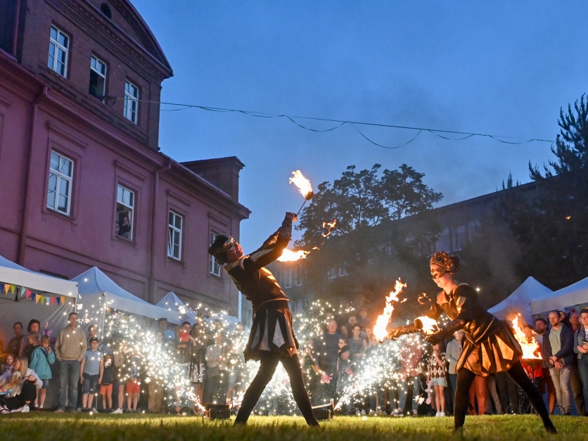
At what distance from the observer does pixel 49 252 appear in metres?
19.8

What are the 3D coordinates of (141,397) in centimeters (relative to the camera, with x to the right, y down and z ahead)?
(-379, 437, 1652)

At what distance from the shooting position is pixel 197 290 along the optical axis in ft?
92.1

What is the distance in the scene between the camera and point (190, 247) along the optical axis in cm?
2811

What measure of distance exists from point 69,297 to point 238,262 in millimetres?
9035

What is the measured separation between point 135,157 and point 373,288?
53.6 ft

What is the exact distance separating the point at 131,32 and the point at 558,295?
1817cm

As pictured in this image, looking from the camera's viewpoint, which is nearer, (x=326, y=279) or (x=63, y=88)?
(x=63, y=88)

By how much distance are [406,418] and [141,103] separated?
17767 millimetres

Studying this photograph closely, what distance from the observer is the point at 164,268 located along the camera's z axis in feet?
84.6

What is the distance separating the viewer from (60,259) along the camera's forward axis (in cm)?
2029

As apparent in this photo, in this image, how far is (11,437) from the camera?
13.5 feet

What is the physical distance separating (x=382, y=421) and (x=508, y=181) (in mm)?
28812

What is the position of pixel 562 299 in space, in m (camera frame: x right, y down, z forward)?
(6.46, 1.92, 16.43)

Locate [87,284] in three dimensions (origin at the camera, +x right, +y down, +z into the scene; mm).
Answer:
(-5161, 1600, 16611)

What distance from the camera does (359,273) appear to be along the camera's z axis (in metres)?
37.4

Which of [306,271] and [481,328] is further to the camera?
[306,271]

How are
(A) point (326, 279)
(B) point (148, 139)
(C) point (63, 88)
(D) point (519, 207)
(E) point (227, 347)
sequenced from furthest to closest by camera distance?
1. (A) point (326, 279)
2. (D) point (519, 207)
3. (B) point (148, 139)
4. (C) point (63, 88)
5. (E) point (227, 347)

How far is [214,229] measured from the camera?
99.7 ft

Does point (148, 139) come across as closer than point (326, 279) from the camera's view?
Yes

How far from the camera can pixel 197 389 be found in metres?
15.5

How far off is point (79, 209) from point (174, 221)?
257 inches

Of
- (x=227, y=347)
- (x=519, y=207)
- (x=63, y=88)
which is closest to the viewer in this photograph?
(x=227, y=347)
